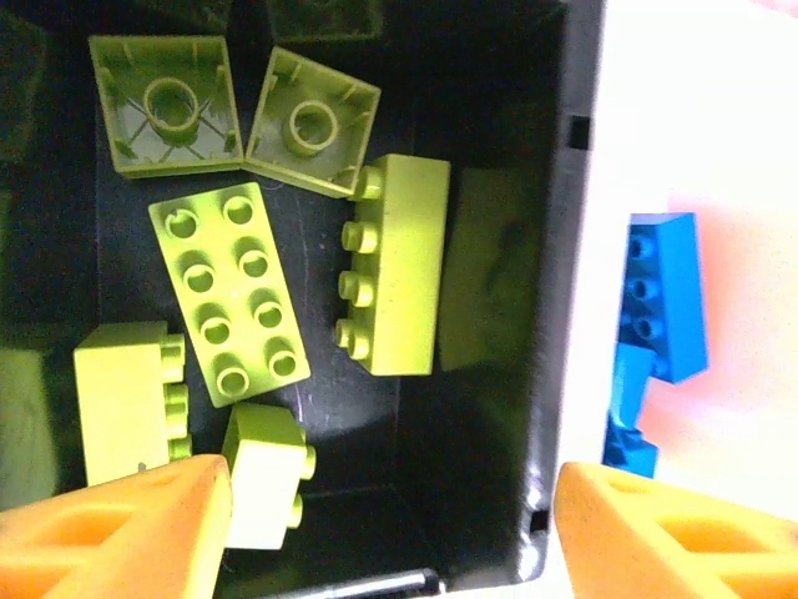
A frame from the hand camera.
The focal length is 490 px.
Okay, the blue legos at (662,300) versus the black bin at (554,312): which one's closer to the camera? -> Going with the black bin.
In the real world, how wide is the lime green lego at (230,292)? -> Approximately 3.1 cm.
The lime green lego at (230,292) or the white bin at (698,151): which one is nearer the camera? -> The nearer one is the lime green lego.
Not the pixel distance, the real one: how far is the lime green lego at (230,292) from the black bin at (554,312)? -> About 9.1 cm, straight-line.
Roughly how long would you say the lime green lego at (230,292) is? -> Around 6.2 cm long.
